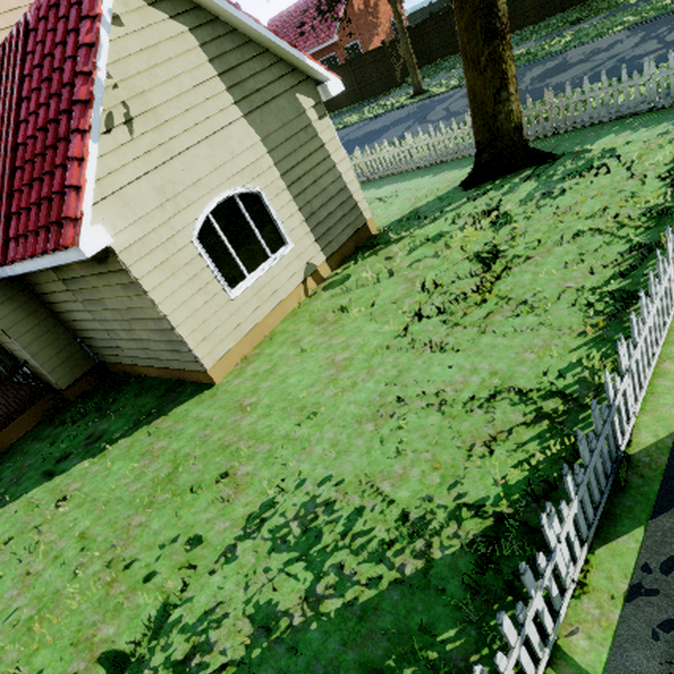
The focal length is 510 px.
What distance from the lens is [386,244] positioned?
12145mm

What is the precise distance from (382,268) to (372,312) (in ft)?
5.47

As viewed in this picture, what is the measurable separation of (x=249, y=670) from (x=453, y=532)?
2377mm

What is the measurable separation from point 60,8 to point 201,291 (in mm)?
4895

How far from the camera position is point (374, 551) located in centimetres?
508

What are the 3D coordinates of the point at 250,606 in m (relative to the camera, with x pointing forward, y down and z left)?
(5.23, 2.91, 0.91)

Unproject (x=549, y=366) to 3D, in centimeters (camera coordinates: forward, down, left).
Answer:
(607, 38, -267)

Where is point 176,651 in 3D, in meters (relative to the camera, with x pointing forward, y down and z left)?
(5.20, 3.35, 1.69)

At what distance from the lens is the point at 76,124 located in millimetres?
8463

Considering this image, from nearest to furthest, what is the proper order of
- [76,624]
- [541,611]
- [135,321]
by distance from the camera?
[541,611] < [76,624] < [135,321]

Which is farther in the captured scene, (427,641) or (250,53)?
(250,53)

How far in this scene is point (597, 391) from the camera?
18.2 feet

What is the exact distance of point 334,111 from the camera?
3768 centimetres

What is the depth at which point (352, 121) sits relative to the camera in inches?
1249

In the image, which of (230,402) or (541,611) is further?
(230,402)

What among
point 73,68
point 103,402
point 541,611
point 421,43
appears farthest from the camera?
point 421,43

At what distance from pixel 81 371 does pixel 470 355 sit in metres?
10.2

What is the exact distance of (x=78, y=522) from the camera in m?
8.32

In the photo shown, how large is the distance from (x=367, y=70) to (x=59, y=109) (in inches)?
1137

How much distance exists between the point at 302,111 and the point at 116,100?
13.1 feet

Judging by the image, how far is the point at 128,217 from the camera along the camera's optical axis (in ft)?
29.7

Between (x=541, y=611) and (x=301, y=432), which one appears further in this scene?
(x=301, y=432)

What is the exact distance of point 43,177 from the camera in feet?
31.4
